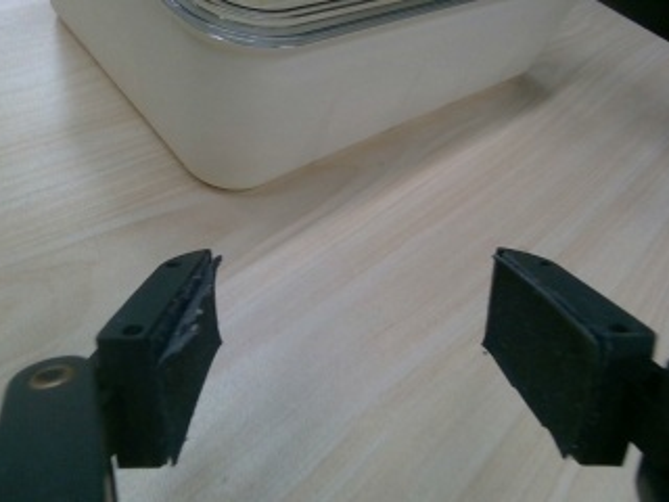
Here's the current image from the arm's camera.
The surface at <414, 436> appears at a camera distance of 16 cm.
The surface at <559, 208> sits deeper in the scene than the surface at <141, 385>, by 19 cm.
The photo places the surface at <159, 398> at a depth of 7 cm.
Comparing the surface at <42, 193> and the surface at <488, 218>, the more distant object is the surface at <488, 218>.
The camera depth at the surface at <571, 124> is 32 cm.
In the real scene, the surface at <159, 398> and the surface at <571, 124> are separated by 34 cm, point to point.
